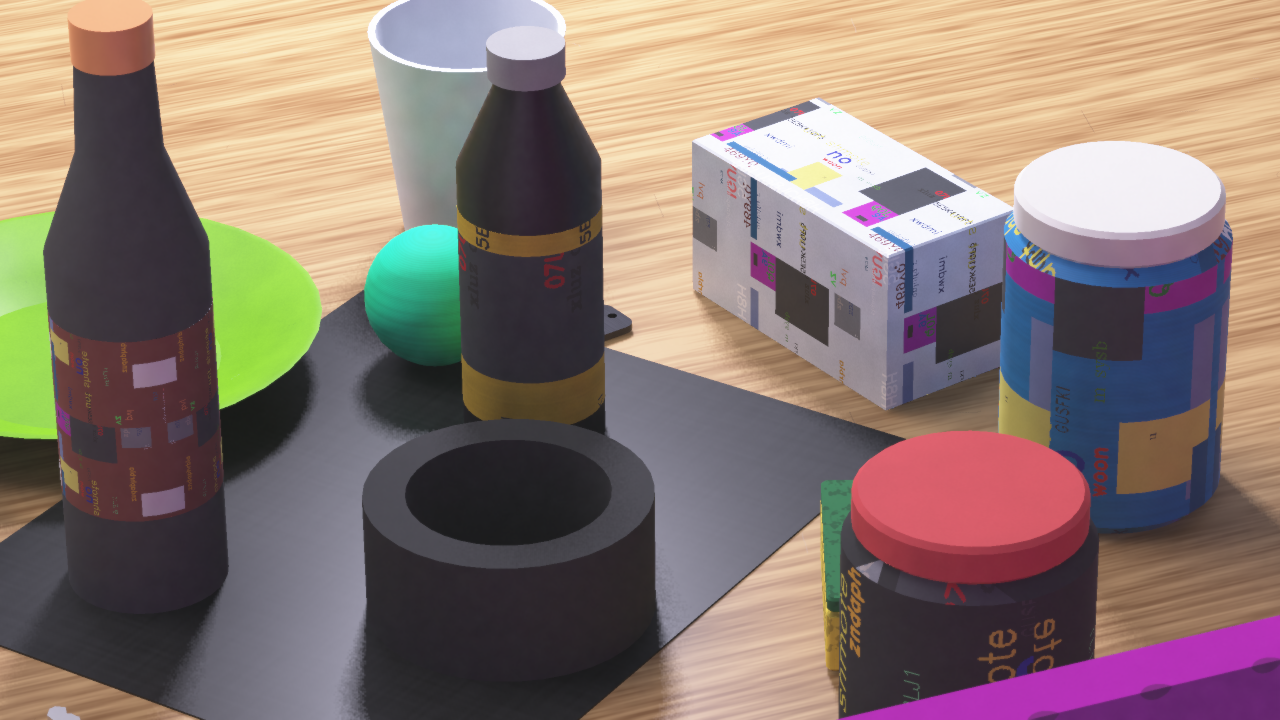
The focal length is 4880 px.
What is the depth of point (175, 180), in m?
1.75
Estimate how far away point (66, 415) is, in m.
1.78
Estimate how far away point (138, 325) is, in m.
1.75
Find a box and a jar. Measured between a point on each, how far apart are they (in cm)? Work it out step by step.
Box: at (850, 251), depth ≈ 192.3 cm
Jar: at (1119, 325), depth ≈ 180.3 cm
Offset in the image plane ≈ 9.9 cm
Depth offset = 192.3 - 180.3 = 12.0 cm
Total distance = √(offset in the image plane² + depth offset²) = √(9.9² + 12.0²) = 15.6 cm
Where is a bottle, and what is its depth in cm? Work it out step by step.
Location: (132, 338)
Edge pixels: (47, 311), (212, 300)
Apparent span = √((212 - 47)² + (311 - 300)²) = 165 px
True span ≈ 6.0 cm
Distance from the camera = focal length × true span / apparent span = 4880 × 6.0 / 165 = 177.5 cm
